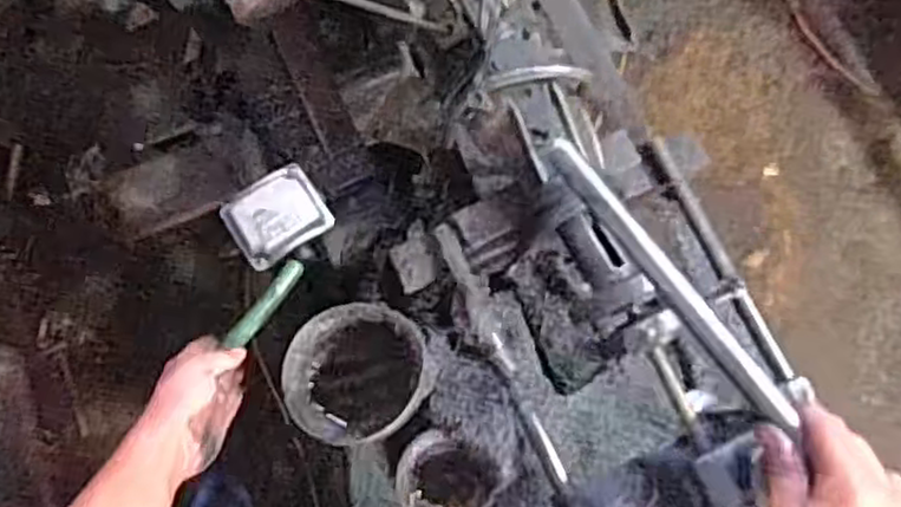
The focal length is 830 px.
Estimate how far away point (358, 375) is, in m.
0.705
